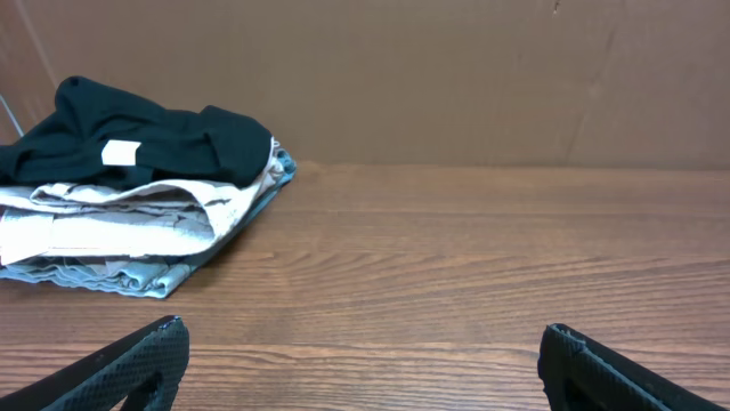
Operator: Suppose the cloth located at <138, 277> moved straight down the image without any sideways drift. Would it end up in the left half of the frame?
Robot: yes
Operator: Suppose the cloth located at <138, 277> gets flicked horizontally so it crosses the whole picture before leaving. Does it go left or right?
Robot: right
